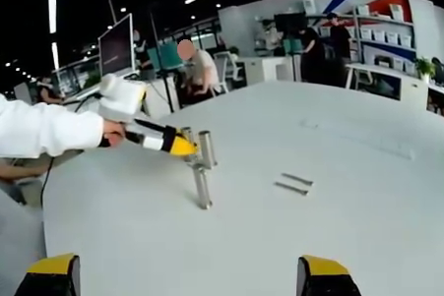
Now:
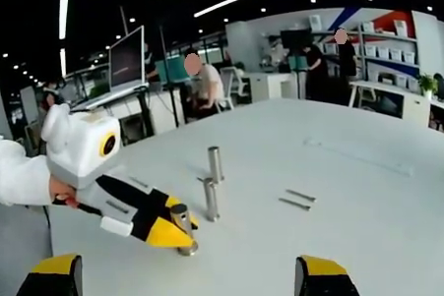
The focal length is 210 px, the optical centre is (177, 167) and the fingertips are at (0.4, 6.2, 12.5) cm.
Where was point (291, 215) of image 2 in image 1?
[287, 200]
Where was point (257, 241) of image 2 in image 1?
[252, 228]
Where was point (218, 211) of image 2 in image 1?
[210, 199]
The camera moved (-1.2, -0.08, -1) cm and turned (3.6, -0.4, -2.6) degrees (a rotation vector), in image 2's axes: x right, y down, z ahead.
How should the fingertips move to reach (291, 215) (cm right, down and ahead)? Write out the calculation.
Match in image 1: (287, 200)
Lens distortion: too large to triangulate
Estimated depth ≈ 25.2 cm
Right of the camera ≈ 15.6 cm
Down from the camera ≈ 6.7 cm
From the fingertips = (right, down, depth) − fingertips = (15.6, 6.7, 25.2) − (0.4, 6.2, 12.5) = (15.2, 0.5, 12.7) cm
Would the fingertips close on that exact spot? no
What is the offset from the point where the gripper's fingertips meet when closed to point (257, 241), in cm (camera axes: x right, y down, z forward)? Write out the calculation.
Match in image 1: (252, 228)
Lens distortion: too large to triangulate
Estimated depth ≈ 22.8 cm
Right of the camera ≈ 9.6 cm
Down from the camera ≈ 8.9 cm
From the fingertips = (right, down, depth) − fingertips = (9.6, 8.9, 22.8) − (0.4, 6.2, 12.5) = (9.2, 2.7, 10.3) cm
Would the fingertips close on that exact spot? no
